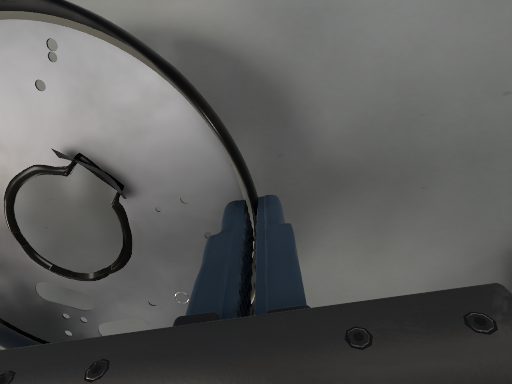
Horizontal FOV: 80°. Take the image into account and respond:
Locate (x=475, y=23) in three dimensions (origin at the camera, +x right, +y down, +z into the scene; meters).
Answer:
(0.129, -0.099, 0.179)

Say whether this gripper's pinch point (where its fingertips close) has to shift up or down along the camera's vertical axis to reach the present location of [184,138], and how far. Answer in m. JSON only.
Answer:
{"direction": "up", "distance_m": 0.038}

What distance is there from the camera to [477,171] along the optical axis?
0.699 feet

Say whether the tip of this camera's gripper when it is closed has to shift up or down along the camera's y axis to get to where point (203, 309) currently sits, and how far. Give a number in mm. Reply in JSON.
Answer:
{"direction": "down", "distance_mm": 22}

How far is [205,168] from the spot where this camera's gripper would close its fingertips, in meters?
0.035

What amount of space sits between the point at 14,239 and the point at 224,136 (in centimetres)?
16.0

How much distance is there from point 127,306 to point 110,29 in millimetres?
166

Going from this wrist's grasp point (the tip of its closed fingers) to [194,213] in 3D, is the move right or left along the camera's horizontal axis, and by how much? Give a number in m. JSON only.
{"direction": "left", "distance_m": 0.034}

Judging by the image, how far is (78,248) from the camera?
27.7 centimetres

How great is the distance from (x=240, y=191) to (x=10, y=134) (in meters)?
0.125

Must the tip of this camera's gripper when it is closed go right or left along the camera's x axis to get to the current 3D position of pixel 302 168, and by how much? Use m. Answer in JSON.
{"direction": "right", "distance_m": 0.035}

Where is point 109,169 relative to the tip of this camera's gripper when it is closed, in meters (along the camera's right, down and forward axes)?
(-0.078, -0.024, 0.011)

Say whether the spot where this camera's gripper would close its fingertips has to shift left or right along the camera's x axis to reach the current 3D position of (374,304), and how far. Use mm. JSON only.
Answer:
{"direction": "right", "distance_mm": 24}

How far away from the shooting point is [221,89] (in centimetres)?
20.9

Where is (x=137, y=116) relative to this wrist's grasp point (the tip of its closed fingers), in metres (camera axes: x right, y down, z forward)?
(-0.058, -0.049, -0.002)

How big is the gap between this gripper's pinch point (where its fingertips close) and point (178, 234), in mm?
52

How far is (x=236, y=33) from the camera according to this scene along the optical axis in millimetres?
195

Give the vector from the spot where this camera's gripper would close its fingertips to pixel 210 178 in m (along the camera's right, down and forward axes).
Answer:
(-0.024, -0.019, 0.007)

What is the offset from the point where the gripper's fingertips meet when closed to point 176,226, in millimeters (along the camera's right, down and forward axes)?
(-45, 8, 21)

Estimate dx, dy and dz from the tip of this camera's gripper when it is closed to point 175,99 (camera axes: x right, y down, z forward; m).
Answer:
(-0.038, -0.056, -0.007)
